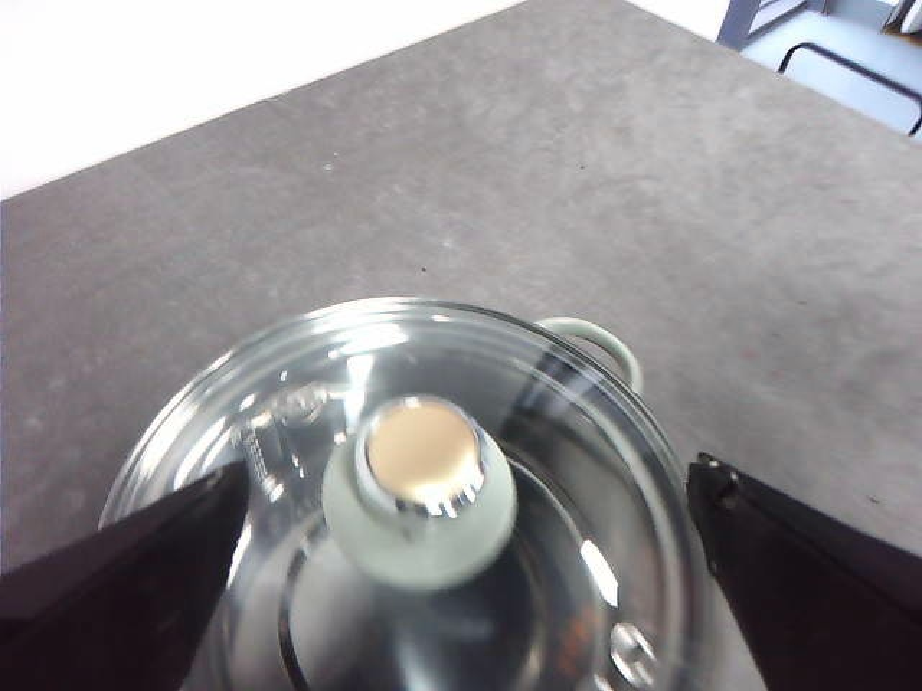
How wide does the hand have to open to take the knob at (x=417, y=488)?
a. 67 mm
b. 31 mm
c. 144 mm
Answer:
a
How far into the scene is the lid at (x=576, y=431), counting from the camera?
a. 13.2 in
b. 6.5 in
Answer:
a
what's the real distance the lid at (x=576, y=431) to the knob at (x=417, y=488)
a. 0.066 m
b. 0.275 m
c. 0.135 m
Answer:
c
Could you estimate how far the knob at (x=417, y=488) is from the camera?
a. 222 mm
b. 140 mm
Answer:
a
